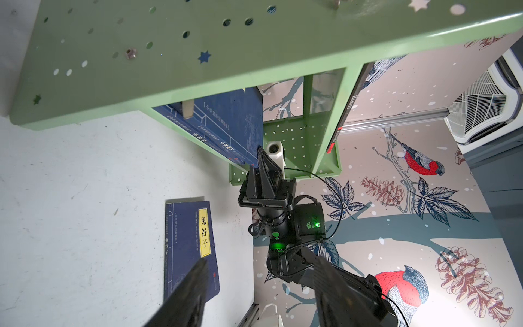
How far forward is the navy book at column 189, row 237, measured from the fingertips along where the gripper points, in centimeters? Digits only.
19.4
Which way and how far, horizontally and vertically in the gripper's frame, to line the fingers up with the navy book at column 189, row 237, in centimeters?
left by 13.4, down by 19.8
